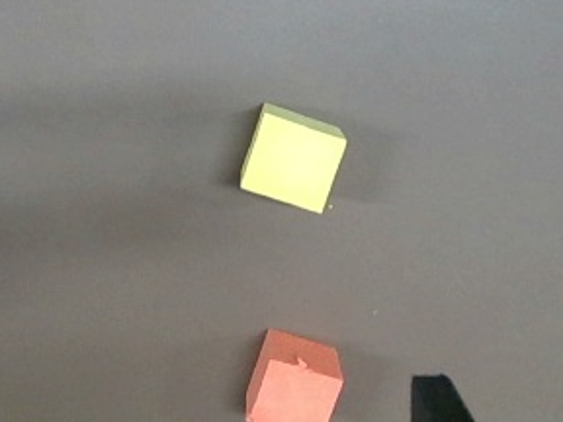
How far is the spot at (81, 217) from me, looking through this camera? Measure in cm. 61.5cm
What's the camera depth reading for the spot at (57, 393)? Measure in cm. 65.7cm
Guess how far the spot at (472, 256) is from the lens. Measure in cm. 63.4cm
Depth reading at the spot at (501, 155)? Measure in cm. 61.1cm
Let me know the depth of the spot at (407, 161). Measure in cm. 61.0cm
